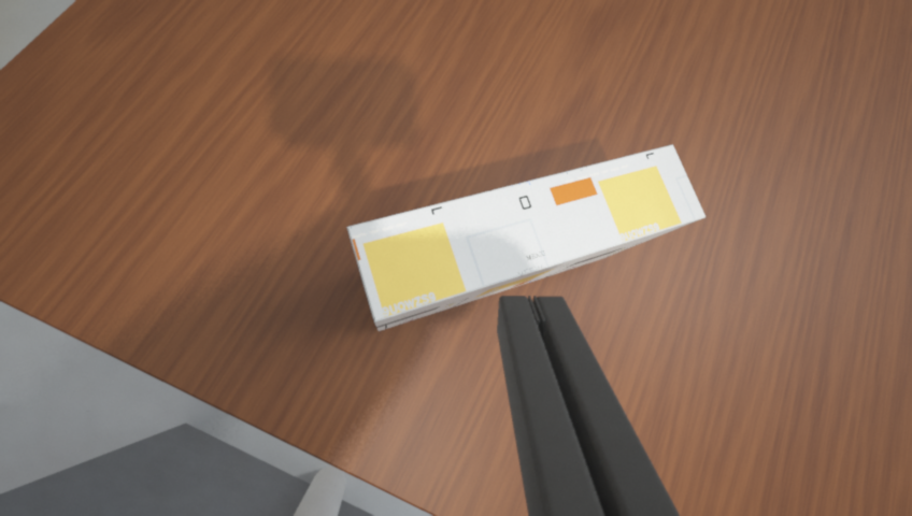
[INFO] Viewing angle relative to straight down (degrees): 17
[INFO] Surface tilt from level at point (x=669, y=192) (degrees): 0
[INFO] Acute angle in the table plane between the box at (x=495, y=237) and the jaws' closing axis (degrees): 19
